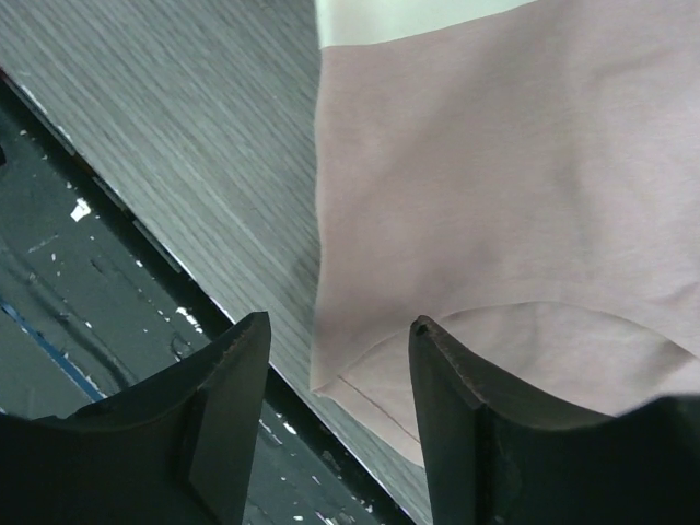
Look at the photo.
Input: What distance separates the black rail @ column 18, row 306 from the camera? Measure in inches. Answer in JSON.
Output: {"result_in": 7.4}
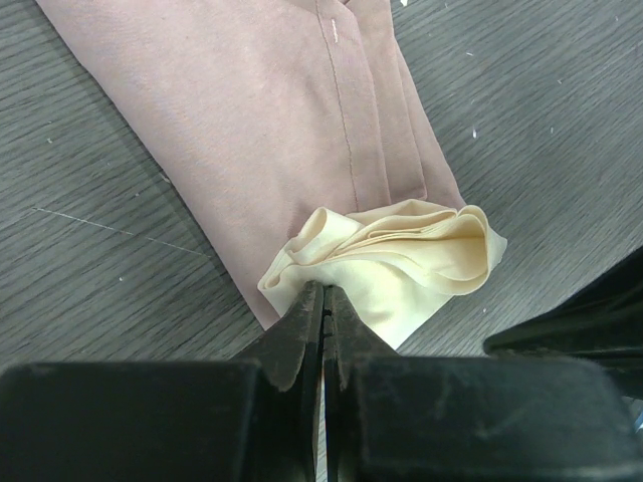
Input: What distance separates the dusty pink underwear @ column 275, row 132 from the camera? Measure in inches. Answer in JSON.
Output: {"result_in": 5.6}
